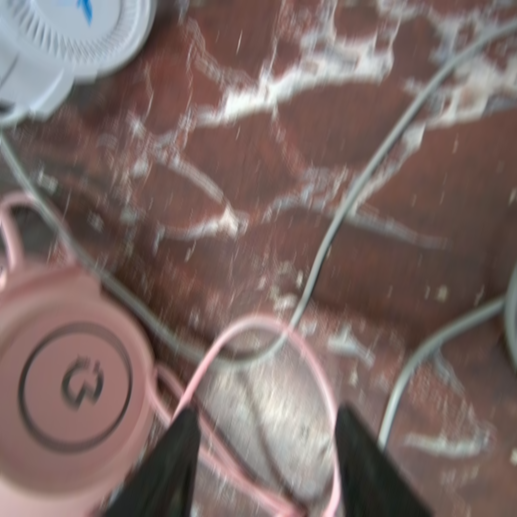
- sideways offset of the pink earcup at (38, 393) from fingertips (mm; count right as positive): -92
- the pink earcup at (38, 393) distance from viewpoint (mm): 120
